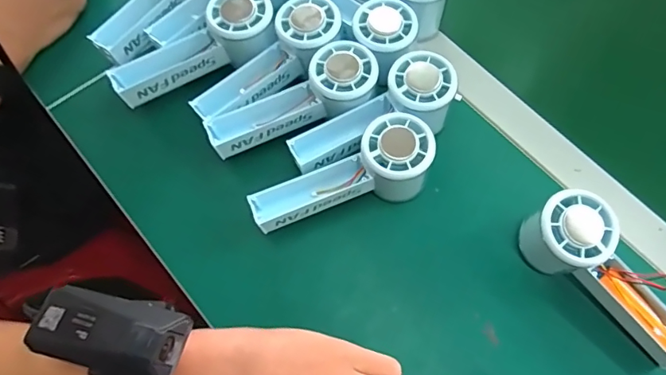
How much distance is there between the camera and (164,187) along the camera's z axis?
0.430 metres

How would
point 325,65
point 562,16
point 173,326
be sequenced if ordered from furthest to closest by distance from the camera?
point 562,16, point 325,65, point 173,326

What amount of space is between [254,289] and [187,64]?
0.208m

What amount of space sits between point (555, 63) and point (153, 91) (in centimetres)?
100.3

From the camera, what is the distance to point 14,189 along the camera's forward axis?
1.842 ft

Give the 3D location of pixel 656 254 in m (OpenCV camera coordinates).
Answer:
(0.265, 0.055, 0.348)

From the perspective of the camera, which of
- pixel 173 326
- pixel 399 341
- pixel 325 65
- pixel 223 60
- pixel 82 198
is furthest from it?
pixel 82 198

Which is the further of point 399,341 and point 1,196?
point 1,196

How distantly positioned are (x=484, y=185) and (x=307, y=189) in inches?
6.08

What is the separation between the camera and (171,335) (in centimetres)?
22.5

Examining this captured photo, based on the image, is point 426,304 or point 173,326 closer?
point 173,326

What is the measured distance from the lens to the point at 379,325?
36.3 cm

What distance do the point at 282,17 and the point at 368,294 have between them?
249 millimetres

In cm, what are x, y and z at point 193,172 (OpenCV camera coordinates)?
(-11.9, -1.3, 42.6)

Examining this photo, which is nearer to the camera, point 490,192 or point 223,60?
point 490,192

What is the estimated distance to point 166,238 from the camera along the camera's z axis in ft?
1.347

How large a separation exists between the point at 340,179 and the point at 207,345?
174mm

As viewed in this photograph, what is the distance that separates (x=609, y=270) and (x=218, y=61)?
14.97 inches

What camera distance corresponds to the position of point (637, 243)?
1.159 ft

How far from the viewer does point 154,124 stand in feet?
1.483

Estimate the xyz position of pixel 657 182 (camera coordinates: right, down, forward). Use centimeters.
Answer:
(73.3, -1.1, 95.7)

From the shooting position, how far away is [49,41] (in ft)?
1.600

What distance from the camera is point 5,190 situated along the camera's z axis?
56.3cm
